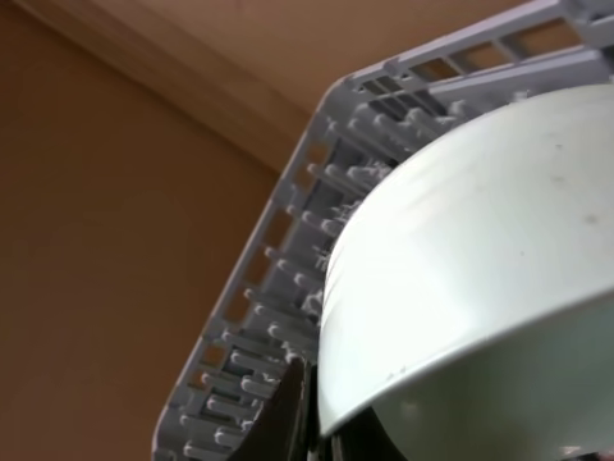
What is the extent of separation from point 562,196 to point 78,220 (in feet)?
2.116

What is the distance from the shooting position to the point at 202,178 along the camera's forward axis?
0.649m

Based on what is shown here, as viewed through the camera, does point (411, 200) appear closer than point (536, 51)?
Yes

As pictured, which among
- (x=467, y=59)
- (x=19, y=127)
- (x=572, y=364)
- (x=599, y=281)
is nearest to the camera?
(x=599, y=281)

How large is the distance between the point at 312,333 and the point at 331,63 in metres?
0.320

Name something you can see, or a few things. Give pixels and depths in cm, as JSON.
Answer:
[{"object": "bowl", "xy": [527, 256], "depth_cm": 5.7}]

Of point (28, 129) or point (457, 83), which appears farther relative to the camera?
point (28, 129)

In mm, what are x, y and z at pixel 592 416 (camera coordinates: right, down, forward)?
(88, 57, 123)

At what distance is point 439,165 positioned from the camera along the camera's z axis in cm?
7.8

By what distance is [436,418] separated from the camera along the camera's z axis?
12.7 cm

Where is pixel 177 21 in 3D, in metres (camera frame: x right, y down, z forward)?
(-0.178, -0.287, 0.574)

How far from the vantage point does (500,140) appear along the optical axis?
72 millimetres

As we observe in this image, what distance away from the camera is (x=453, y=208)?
69 mm

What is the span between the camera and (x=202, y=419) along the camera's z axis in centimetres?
49.6

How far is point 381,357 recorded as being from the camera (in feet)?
0.215

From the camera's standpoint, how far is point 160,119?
2.059 ft

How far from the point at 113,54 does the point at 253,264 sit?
0.374m

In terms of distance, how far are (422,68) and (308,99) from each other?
294mm
